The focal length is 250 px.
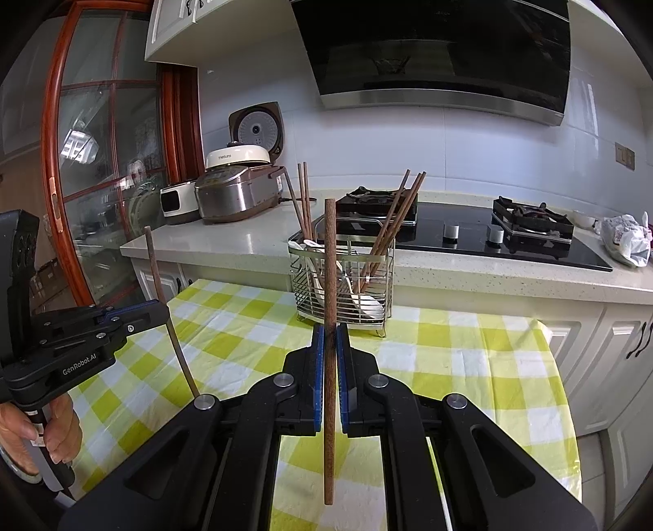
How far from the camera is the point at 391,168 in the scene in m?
0.89

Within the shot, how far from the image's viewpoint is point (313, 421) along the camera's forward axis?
0.07 m

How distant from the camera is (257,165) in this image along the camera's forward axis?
2.658ft

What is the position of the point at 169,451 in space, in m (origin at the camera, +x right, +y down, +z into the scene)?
(-0.043, 0.050, 0.045)

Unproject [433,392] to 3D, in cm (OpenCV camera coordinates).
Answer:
(13.8, 16.1, 28.1)

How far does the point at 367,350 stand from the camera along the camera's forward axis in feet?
1.21

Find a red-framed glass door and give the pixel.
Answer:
[102, 163]

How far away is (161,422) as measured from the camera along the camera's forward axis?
0.24 meters

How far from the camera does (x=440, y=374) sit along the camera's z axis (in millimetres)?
307

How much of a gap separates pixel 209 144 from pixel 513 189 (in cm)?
142.7

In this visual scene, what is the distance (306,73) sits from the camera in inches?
31.55

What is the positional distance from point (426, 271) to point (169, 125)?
1.36 metres

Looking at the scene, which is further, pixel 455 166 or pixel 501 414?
pixel 455 166

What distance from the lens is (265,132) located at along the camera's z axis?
0.92 metres

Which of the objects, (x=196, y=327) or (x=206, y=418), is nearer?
(x=206, y=418)

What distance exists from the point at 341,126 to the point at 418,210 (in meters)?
0.47

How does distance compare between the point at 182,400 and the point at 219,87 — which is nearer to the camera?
the point at 182,400

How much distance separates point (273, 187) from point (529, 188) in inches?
39.31
